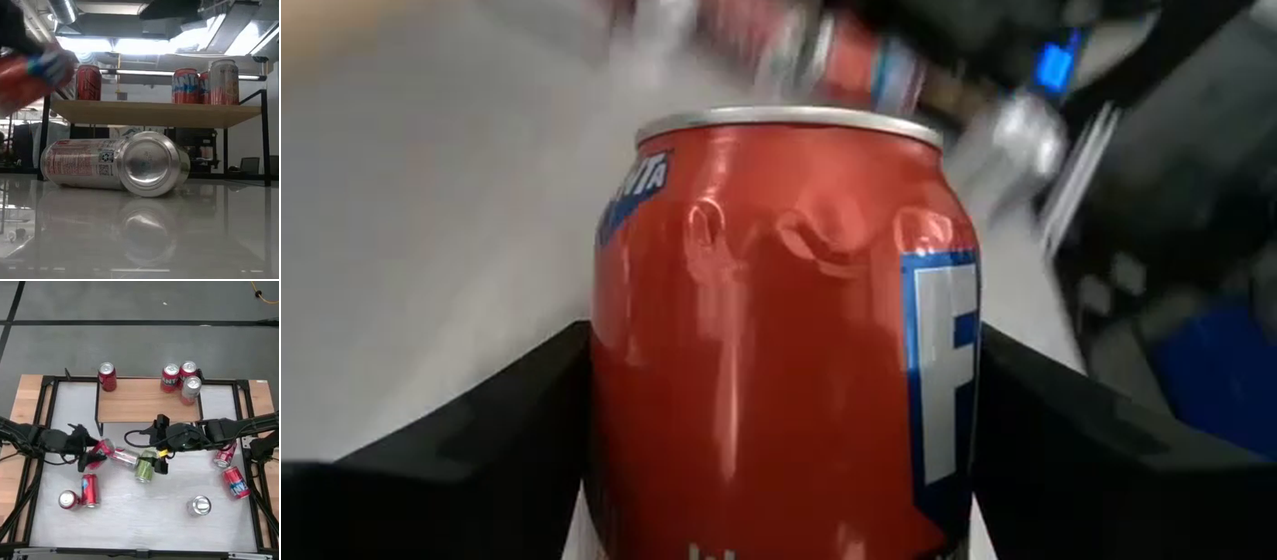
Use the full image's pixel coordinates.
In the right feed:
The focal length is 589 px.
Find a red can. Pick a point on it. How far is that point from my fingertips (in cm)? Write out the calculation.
Where the fingertips would meet: at (755, 345), depth ≈ 11.0 cm
Red can: at (779, 338), depth ≈ 7.3 cm
Ahead = object depth − fingertip depth = 7.3 − 11.0 = -3.7 cm
Right of the fingertips ≈ -0.1 cm
Down from the fingertips ≈ -0.7 cm
Straight-line distance = √(ahead² + right² + down²) = √((-3.7)² + (-0.1)² + (-0.7)²) = 3.8 cm
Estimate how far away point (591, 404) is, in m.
0.09
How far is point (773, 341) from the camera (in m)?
0.07
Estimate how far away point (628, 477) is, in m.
0.08
